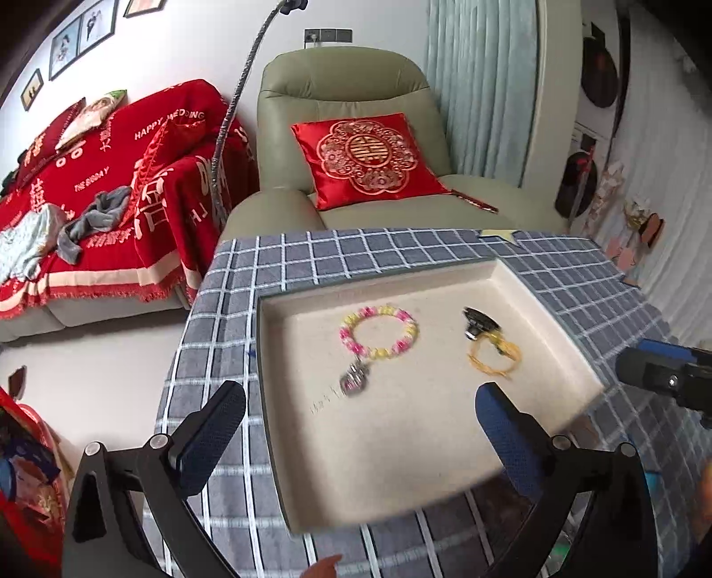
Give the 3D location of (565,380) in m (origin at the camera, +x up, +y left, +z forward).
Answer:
(-0.079, -0.214, 0.218)

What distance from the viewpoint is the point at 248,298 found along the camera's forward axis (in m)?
0.305

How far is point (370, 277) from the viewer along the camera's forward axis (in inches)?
11.08

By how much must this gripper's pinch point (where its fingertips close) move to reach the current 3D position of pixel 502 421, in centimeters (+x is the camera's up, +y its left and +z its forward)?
(-0.7, -5.0, -5.0)

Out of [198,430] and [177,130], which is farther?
[177,130]

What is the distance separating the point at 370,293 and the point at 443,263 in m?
0.092

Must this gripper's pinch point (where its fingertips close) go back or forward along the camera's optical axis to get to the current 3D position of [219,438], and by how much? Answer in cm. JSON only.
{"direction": "back", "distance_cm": 5.0}

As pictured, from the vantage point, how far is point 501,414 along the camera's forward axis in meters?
0.083

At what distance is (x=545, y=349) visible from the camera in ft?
0.816

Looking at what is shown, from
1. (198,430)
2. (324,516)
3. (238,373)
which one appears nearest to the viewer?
(198,430)

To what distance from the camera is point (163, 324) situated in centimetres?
95.3

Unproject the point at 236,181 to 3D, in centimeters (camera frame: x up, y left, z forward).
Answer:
(54.0, 53.8, 103.3)

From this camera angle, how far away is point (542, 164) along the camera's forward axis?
84.8cm

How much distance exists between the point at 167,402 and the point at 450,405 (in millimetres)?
250

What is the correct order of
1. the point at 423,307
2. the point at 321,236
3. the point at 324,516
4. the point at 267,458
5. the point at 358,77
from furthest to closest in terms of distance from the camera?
the point at 358,77 → the point at 321,236 → the point at 423,307 → the point at 267,458 → the point at 324,516

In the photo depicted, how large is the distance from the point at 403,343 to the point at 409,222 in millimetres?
473

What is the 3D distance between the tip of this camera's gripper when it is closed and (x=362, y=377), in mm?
99

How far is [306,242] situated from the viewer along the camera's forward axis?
15.42 inches

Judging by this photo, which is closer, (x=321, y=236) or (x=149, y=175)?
(x=321, y=236)

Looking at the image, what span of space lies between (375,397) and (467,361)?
3.72 inches

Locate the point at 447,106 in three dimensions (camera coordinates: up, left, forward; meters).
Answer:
(0.957, -0.429, 1.026)

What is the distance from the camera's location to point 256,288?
1.045 feet

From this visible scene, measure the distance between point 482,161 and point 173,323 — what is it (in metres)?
1.463

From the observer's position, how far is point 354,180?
731 millimetres

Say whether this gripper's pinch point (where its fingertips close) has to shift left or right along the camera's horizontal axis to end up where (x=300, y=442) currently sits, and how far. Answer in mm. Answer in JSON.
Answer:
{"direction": "left", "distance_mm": 44}

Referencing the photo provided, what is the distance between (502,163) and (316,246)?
917 mm
